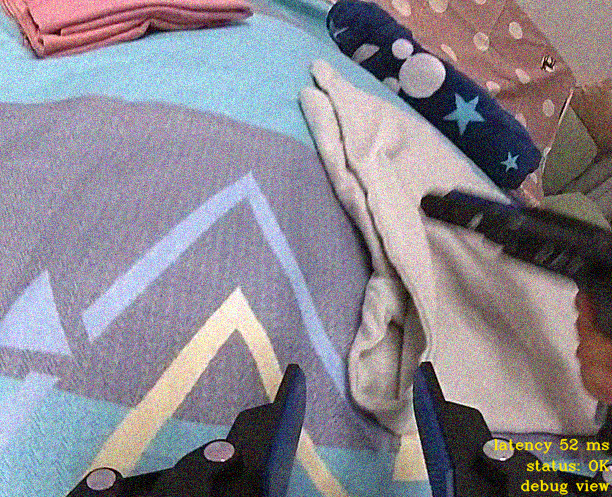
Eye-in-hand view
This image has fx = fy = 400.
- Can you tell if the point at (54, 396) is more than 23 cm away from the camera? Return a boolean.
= False
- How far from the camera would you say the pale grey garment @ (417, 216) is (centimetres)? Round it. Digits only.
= 22
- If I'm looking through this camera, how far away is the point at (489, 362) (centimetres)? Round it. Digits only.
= 20
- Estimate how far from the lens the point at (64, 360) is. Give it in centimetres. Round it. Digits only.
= 11
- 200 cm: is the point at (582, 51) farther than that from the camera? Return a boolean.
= False
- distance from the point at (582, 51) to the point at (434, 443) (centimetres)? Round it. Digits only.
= 183
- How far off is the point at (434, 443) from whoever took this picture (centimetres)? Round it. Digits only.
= 8
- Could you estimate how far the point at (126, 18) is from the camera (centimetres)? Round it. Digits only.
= 27
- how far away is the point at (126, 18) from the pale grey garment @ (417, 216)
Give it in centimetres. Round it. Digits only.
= 28
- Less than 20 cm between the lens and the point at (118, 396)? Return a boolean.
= True
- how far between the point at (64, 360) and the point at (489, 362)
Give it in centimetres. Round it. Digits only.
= 21
